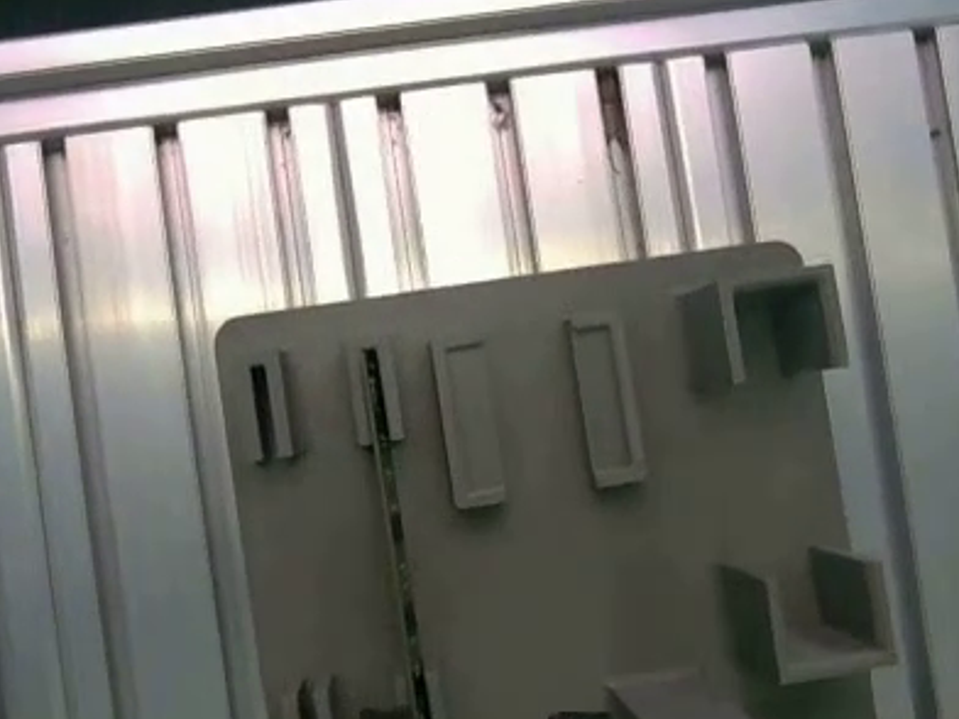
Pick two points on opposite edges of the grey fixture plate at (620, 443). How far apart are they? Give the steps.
Physical span: about 19.5 cm
Edges: (258, 637), (840, 554)
Span in the image = sqrt((840 - 258)^2 + (637 - 554)^2) = 588 px
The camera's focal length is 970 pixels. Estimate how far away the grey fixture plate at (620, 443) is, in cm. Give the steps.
Depth = focal length * physical span / span in the image = 970 * 19.5 / 588 = 32.2 cm
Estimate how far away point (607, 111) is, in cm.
35.2
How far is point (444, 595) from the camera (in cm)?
32.9
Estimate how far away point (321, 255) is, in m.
0.341
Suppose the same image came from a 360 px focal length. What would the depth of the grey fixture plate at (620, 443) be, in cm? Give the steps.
Depth = focal length * physical span / span in the image = 360 * 19.5 / 588 = 11.9 cm
